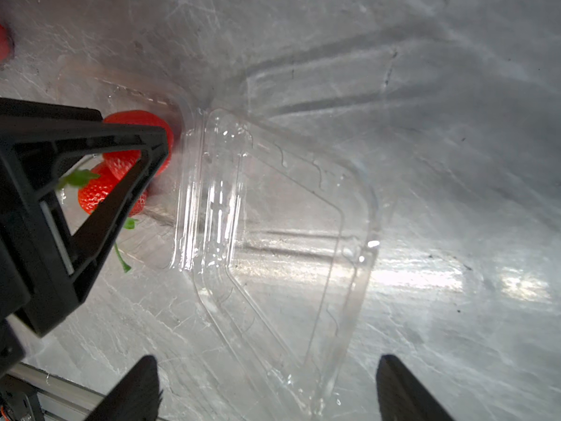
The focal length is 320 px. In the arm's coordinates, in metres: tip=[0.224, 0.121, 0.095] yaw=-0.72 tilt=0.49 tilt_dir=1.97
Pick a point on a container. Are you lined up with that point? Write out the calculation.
Container: pixel (260, 214)
Where the gripper would land: (340, 255)
Gap right in the picture ≈ -0.048 m
Gap up in the picture ≈ 0.015 m
Picture right, in the arm's axes = (cos(yaw), sin(yaw)) = (cos(-0.72), sin(-0.72)) = (0.752, -0.659)
Picture up, in the arm's axes = (-sin(yaw), cos(yaw)) = (0.659, 0.752)
Move = gap right × picture right + gap up × picture up = -0.048 × (0.752, -0.659) + 0.015 × (0.659, 0.752) = (-0.026, 0.043) m
Goal = tip + move = (0.224, 0.121) + (-0.026, 0.043) = (0.198, 0.164) m
Length of the move = √((-0.026)² + 0.043²) = 0.050 m
Lined up (within 0.02 m)? 0.050 ≥ 0.02, so no
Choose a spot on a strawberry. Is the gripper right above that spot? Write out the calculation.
Strawberry: pixel (94, 192)
Where the gripper would land: (340, 255)
Gap right in the picture ≈ -0.144 m
Gap up in the picture ≈ 0.024 m
Picture right, in the arm's axes = (cos(yaw), sin(yaw)) = (cos(-0.72), sin(-0.72)) = (0.752, -0.659)
Picture up, in the arm's axes = (-sin(yaw), cos(yaw)) = (0.659, 0.752)
Move = gap right × picture right + gap up × picture up = -0.144 × (0.752, -0.659) + 0.024 × (0.659, 0.752) = (-0.092, 0.113) m
Goal = tip + move = (0.224, 0.121) + (-0.092, 0.113) = (0.132, 0.234) m
Length of the move = √((-0.092)² + 0.113²) = 0.146 m
Lined up (within 0.02 m)? 0.146 ≥ 0.02, so no
